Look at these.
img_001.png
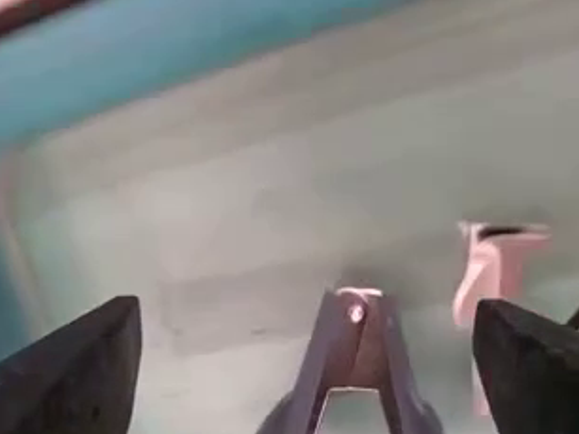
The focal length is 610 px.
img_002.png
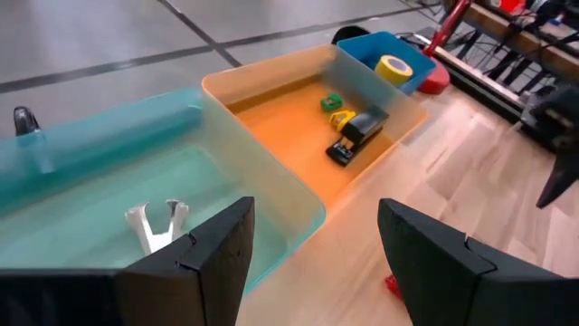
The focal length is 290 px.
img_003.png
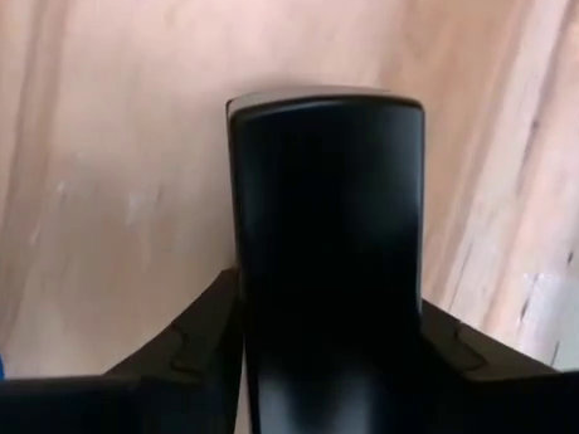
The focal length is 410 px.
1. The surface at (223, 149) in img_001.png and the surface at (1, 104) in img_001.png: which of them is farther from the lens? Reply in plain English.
Of the surface at (223, 149) in img_001.png and the surface at (1, 104) in img_001.png, the one sitting further away is the surface at (223, 149) in img_001.png.
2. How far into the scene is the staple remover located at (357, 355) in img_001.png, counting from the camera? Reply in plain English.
Looking through the camera, the staple remover located at (357, 355) in img_001.png is about 16.4 cm away.
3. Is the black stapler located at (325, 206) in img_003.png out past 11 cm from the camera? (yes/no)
no
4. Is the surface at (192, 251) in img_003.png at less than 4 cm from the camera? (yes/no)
no
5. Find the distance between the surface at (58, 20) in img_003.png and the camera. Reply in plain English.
The range from the camera to the surface at (58, 20) in img_003.png is 8.5 cm.
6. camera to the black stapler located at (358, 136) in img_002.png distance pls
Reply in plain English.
Along the camera's viewing axis, the black stapler located at (358, 136) in img_002.png is 36.3 cm out.
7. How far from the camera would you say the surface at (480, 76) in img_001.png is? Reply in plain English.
The distance from the camera to the surface at (480, 76) in img_001.png is 15.9 cm.
